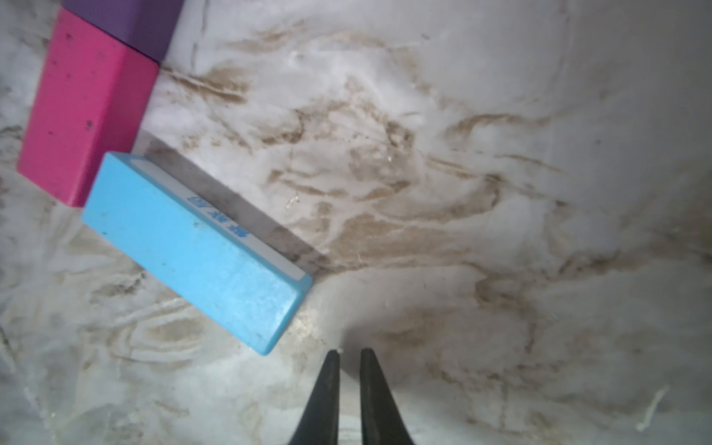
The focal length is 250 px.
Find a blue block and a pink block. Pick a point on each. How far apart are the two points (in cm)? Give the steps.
Blue block: at (248, 288), depth ≈ 8.9 cm
Pink block: at (97, 79), depth ≈ 8.8 cm
Offset across the image ≈ 8.7 cm
Depth offset = 8.9 − 8.8 = 0.1 cm
Total distance = √(offset across the image² + depth offset²) = √(8.7² + 0.1²) = 8.7 cm
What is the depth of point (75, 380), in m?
0.122
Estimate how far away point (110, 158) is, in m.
0.092
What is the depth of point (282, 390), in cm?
10.6
